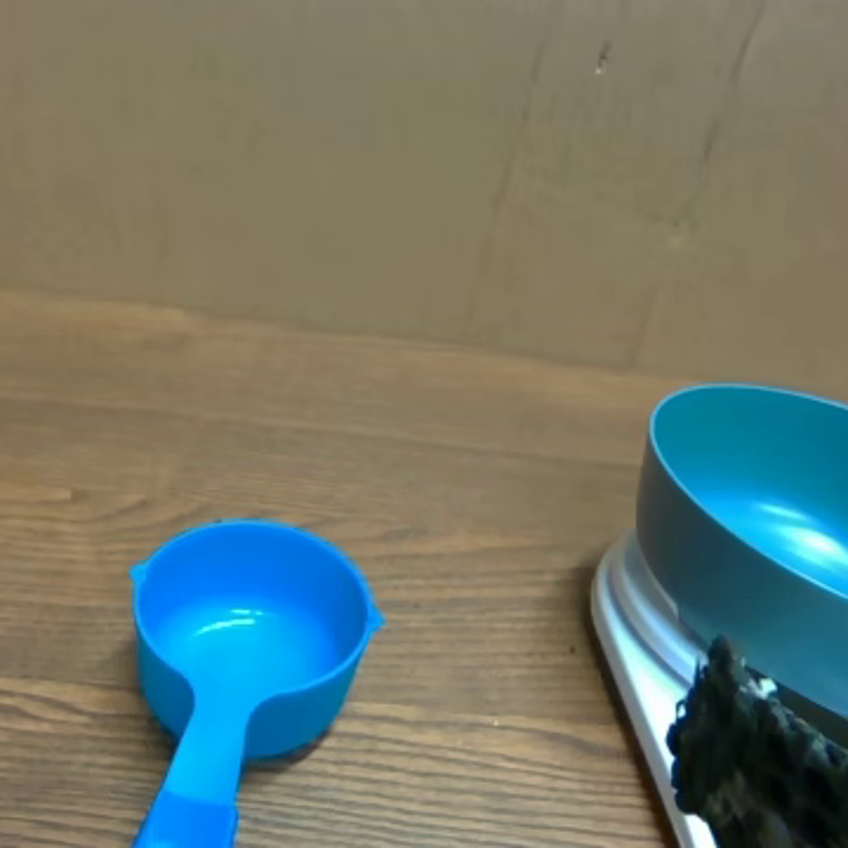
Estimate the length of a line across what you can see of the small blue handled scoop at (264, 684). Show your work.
Physical span: about 7.3 cm
Endpoints: (140, 684), (349, 684)
Span in the image = 349 - 140 = 209 px
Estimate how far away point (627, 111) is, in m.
0.552
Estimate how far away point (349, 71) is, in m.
0.534
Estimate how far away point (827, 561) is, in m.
0.365
